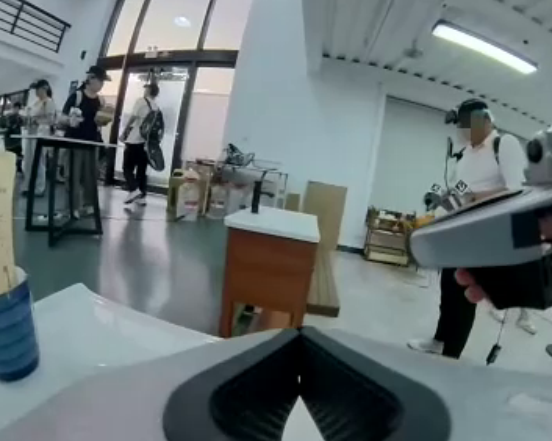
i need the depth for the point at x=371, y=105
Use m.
around 3.132 metres
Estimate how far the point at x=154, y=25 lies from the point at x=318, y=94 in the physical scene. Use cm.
around 385.8 centimetres
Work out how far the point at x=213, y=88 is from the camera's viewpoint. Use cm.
around 385.8 centimetres
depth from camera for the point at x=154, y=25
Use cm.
around 378.4 centimetres
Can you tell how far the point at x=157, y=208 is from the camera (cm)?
around 313.3 centimetres
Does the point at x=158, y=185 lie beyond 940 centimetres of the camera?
nope
